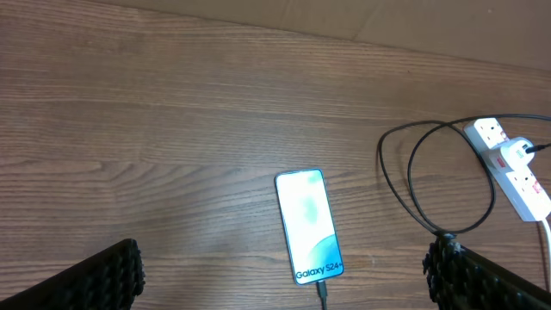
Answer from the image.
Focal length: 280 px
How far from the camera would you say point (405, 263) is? 436 millimeters
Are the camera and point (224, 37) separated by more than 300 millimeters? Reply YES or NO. YES
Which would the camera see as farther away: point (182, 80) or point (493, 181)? Point (493, 181)
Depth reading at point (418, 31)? 513 millimeters
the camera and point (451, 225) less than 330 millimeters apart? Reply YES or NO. NO
